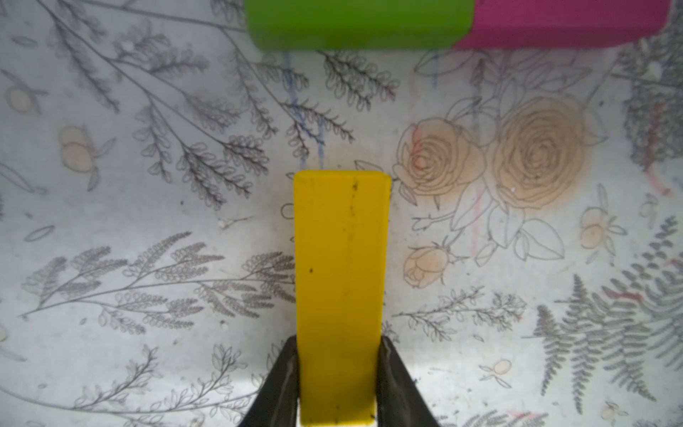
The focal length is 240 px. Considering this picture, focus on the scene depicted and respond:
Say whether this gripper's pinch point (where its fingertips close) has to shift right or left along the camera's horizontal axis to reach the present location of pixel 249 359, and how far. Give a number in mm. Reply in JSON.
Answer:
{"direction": "left", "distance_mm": 37}

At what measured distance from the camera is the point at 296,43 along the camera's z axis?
6.9cm

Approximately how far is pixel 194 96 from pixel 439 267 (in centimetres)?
10.5

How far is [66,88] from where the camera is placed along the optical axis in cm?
7.2

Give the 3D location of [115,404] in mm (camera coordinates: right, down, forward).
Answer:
(-93, 74, 100)

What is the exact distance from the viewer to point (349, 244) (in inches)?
2.95

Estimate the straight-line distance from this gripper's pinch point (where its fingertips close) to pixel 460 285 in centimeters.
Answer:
5.6

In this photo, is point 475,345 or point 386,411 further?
point 475,345

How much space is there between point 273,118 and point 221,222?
0.126 feet

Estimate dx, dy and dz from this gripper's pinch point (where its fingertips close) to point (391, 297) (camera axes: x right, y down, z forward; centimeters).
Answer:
(2.1, -1.8, 0.4)

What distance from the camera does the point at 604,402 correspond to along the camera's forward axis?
0.12 meters

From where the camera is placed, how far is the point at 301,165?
0.08 m

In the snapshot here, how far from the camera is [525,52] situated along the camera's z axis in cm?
8.2

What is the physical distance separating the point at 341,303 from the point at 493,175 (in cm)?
7.2

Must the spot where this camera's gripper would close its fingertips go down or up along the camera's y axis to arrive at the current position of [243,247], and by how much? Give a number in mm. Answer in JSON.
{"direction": "up", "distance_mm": 39}

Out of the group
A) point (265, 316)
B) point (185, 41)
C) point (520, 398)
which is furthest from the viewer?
point (520, 398)

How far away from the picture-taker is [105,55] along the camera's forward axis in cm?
7.1

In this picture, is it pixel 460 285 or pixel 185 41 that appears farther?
pixel 460 285

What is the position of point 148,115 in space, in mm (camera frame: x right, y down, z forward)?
(-60, -29, 76)

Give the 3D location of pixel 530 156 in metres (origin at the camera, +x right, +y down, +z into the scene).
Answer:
(0.073, -0.020, 0.090)

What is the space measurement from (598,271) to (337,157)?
0.12m

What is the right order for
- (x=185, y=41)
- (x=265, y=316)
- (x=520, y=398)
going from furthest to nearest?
(x=520, y=398), (x=265, y=316), (x=185, y=41)

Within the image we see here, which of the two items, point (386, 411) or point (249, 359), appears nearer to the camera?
point (386, 411)

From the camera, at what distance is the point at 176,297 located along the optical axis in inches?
3.57

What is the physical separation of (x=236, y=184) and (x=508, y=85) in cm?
10.1

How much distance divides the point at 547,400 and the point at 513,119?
0.431 feet

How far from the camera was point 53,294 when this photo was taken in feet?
0.28
